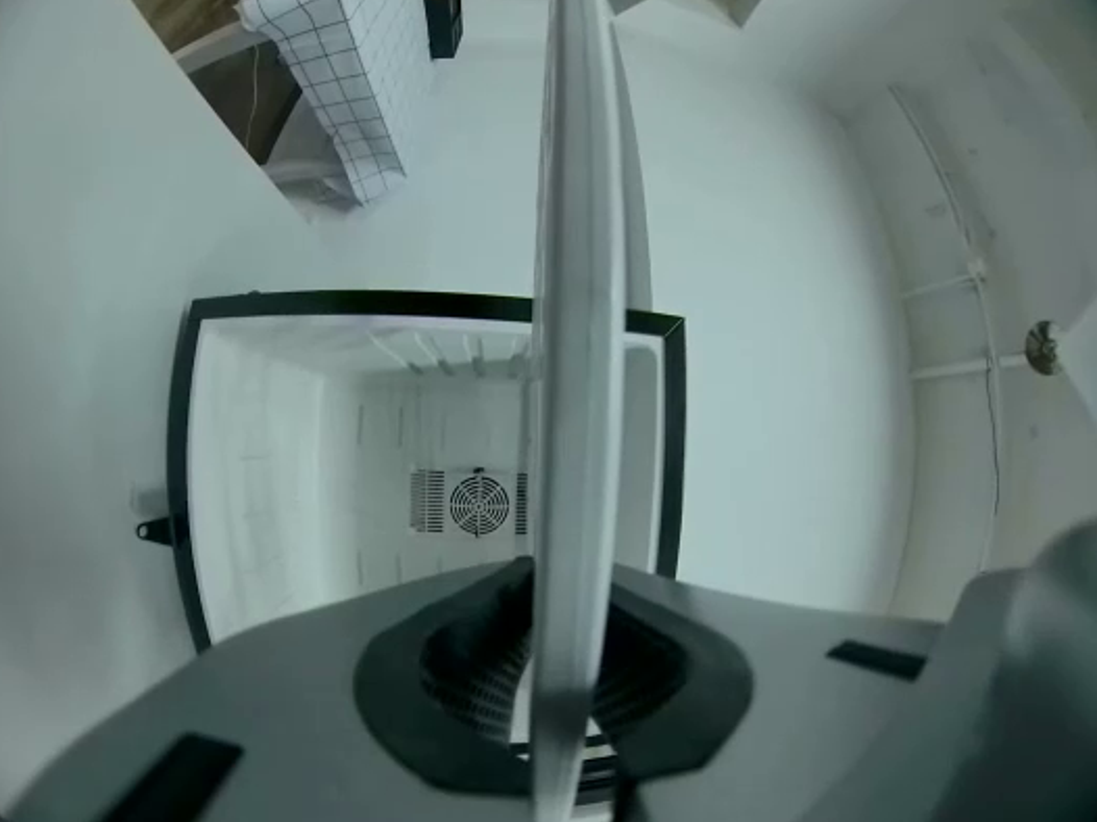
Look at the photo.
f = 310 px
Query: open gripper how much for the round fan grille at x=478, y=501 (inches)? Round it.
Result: 3 in
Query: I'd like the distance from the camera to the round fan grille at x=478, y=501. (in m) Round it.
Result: 0.43 m
